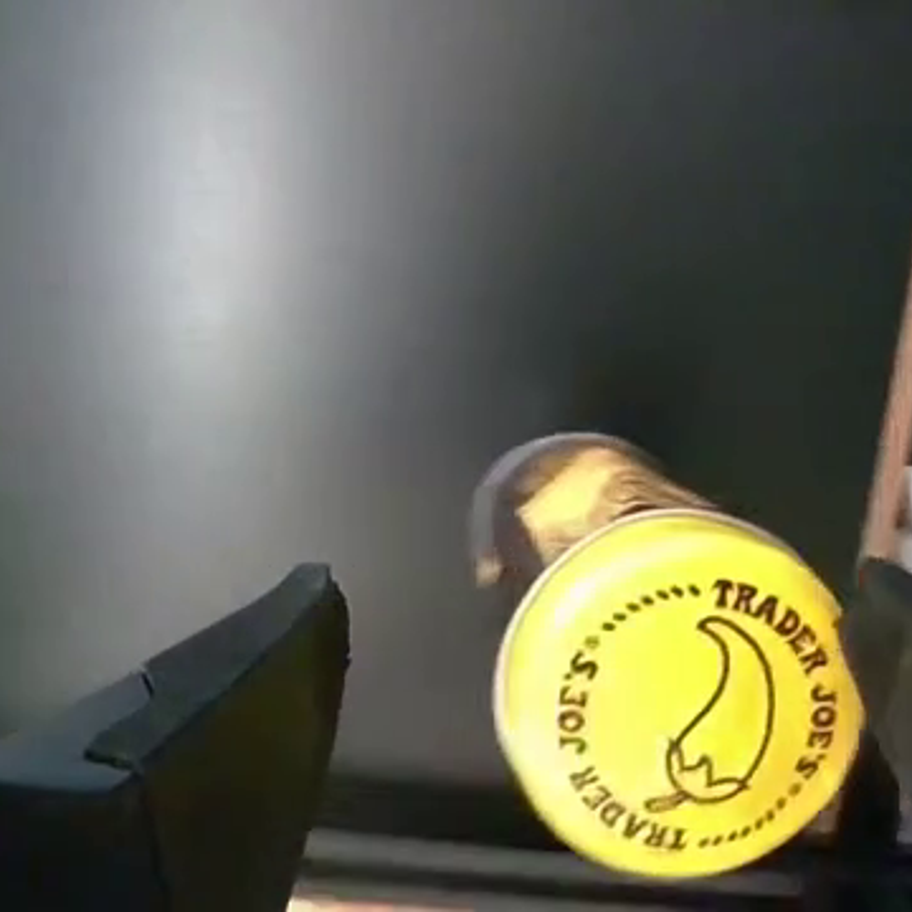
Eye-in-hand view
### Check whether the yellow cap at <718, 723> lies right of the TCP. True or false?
True

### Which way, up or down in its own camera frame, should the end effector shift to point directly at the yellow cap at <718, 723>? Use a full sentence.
In image space, the end effector points at the yellow cap at <718, 723> after moving down.

